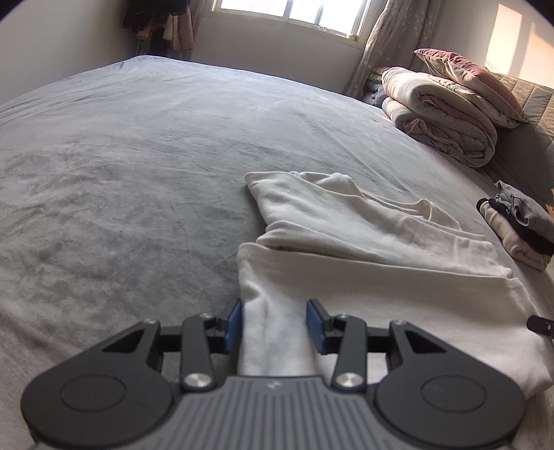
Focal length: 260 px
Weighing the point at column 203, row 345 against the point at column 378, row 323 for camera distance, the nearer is the point at column 203, row 345.
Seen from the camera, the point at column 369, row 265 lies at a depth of 0.201 metres.
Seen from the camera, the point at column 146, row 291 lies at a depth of 0.153 metres.
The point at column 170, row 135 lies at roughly 0.333 metres from the camera.
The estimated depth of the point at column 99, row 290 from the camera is 0.142 metres.
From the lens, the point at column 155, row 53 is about 1.675 metres away.
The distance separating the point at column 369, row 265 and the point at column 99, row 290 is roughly 0.201 metres.
